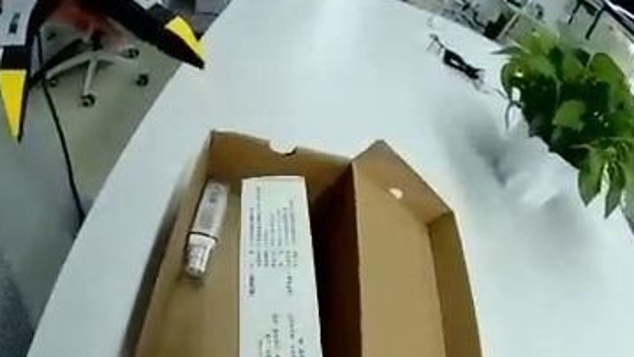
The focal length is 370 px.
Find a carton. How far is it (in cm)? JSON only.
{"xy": [280, 317], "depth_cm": 12.5}
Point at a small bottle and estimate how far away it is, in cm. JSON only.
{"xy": [201, 231], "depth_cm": 36.1}
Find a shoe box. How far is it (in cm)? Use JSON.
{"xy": [411, 317], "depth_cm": 33.1}
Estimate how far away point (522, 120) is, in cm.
54.0
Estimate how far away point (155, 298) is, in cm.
25.5
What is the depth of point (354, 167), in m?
0.383
